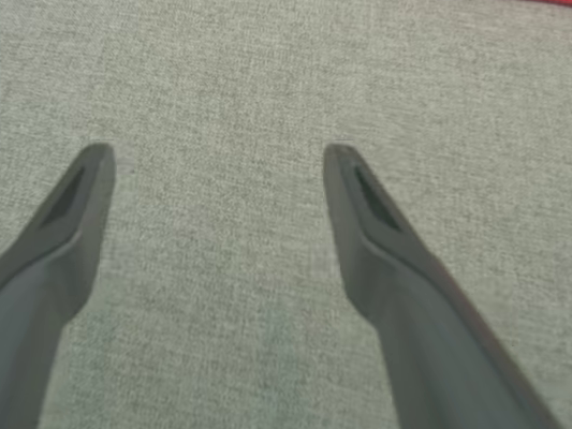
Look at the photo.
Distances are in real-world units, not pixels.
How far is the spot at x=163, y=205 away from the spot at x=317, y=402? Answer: approx 6.3 centimetres
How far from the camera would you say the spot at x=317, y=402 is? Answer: 13.7 centimetres from the camera.
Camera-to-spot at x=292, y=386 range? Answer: Close to 13.7 centimetres.
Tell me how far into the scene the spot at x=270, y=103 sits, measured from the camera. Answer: That's 16.5 centimetres.
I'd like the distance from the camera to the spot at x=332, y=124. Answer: It's about 16.5 centimetres away.
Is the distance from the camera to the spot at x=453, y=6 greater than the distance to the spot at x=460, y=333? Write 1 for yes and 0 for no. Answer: 1
